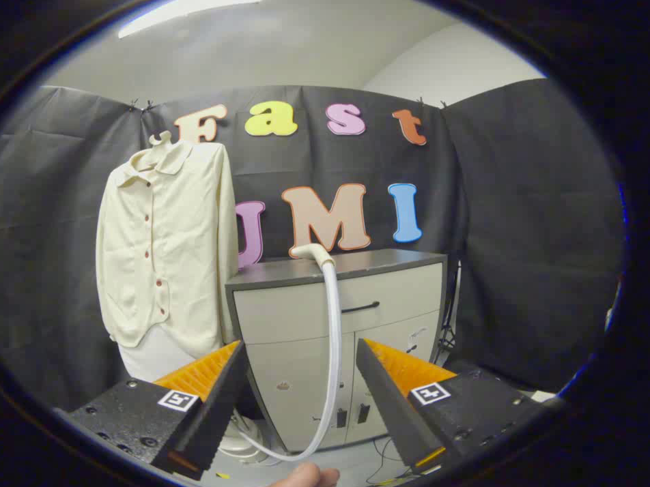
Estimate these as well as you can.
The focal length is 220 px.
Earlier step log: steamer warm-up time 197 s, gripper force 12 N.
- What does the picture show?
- A two-jawed gripper faces a cabinet with a hose-like steamer on top, beside a cream button-up garment, with colourful letters on a black backdrop.
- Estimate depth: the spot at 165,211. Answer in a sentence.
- Relative to the camera, the spot at 165,211 sits at a depth of 0.421 metres.
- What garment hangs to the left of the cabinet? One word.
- Shirt
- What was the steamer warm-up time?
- The steamer warm-up time was 197 s.
